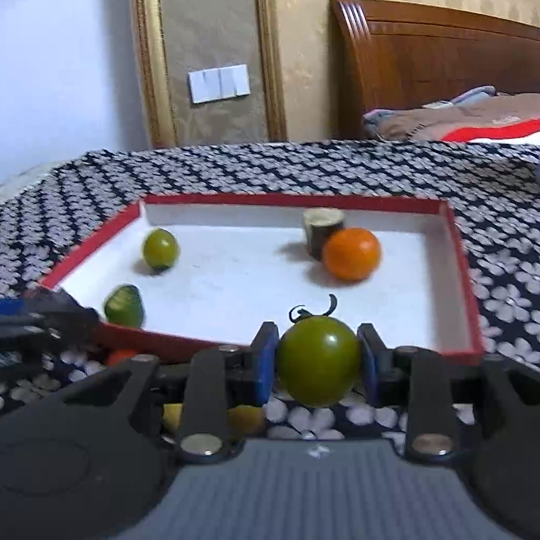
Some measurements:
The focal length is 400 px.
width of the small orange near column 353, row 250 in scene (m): 0.045
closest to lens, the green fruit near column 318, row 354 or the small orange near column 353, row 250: green fruit
